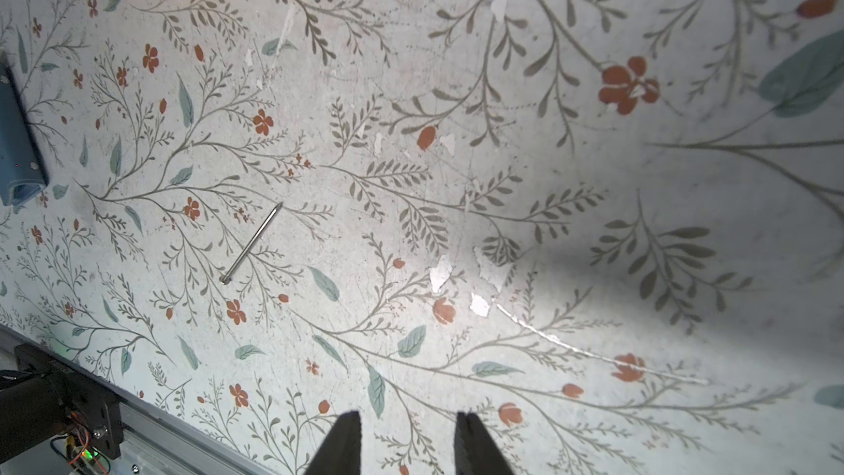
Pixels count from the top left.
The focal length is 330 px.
displacement to the blue pouch, fingertip origin, gripper axes Left: 34.4 cm; up: 0.4 cm; forward: 21.7 cm
Is the thin grey metal nail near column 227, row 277 less than 36 cm from the gripper's fingertips? Write 1 for yes and 0 for no. 1
